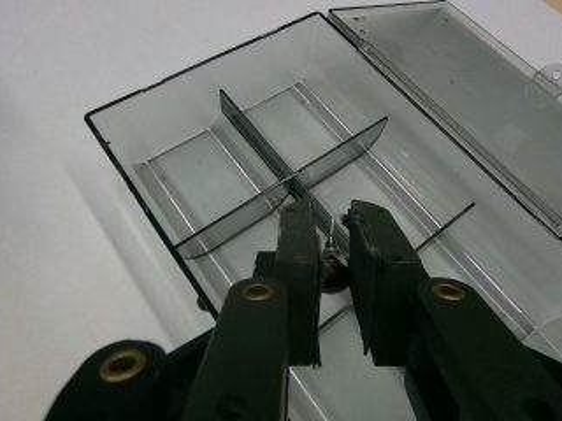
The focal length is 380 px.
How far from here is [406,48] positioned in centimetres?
24.5

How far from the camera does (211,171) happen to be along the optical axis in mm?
198

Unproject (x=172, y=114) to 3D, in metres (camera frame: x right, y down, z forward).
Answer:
(-0.052, -0.046, 0.187)

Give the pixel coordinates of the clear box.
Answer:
[146, 149]

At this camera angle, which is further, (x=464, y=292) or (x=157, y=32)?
(x=157, y=32)

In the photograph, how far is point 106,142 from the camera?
0.492 ft

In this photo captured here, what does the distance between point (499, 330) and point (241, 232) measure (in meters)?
0.135

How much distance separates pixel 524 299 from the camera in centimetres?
17.4

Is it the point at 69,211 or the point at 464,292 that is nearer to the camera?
the point at 464,292

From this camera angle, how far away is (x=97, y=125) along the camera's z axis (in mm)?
160

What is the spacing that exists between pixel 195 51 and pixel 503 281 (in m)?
0.214

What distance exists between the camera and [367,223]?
9.1 cm

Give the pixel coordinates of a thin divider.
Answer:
(302, 193)

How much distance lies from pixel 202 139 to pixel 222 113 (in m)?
0.018

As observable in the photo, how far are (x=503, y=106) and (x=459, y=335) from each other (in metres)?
0.217

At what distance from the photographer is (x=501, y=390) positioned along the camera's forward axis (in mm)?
48

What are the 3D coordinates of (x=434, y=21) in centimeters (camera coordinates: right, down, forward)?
(10.7, -13.1, 25.8)

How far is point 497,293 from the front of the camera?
17.5 centimetres
